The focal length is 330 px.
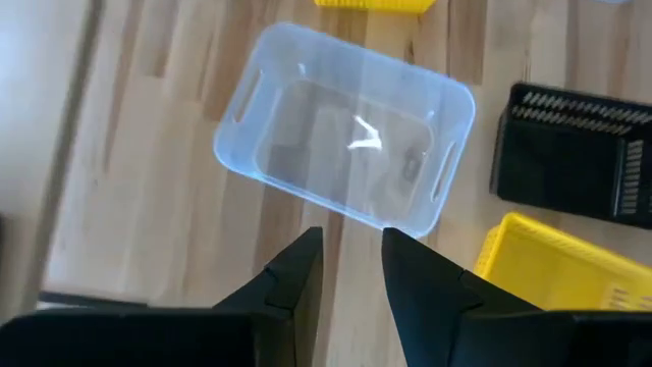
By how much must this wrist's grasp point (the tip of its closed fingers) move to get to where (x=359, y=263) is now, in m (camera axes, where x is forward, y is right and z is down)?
(0.234, 0.022, 0.061)

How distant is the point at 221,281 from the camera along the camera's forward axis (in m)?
0.35

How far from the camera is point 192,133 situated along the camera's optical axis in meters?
0.37

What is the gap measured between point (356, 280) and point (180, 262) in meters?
0.19

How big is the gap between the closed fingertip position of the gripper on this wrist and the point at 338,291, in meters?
0.25

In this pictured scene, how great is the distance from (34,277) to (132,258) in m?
0.11

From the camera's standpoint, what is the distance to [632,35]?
35.9cm

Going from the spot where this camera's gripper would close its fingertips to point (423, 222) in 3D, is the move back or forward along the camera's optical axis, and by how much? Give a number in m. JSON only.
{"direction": "forward", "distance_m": 0.236}

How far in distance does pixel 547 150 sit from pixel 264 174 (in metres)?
0.30

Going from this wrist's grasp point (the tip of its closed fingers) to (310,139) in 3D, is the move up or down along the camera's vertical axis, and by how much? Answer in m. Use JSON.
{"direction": "up", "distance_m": 0.071}

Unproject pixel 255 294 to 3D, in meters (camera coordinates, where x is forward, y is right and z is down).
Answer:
(0.063, -0.014, 0.021)

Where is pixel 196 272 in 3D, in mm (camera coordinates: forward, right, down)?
(349, -140, 91)

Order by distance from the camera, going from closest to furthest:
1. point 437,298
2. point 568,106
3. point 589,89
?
point 437,298 → point 568,106 → point 589,89

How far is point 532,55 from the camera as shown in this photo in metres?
0.36

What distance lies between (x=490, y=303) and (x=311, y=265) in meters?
0.04

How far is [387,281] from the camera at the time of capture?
0.320 feet

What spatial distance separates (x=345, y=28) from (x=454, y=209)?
236 mm

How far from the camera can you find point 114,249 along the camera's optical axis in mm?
354

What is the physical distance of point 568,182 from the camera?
34.3 centimetres

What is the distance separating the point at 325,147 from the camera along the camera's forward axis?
1.179 feet

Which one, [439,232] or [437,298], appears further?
[439,232]

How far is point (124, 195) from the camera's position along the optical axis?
36.1 centimetres

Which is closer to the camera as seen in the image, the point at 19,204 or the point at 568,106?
the point at 568,106

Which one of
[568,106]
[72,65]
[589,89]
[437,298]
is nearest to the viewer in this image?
[437,298]

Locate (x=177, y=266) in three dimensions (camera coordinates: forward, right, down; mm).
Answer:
(350, -161, 85)

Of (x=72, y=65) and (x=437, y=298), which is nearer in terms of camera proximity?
(x=437, y=298)

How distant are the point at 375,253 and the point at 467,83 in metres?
0.21
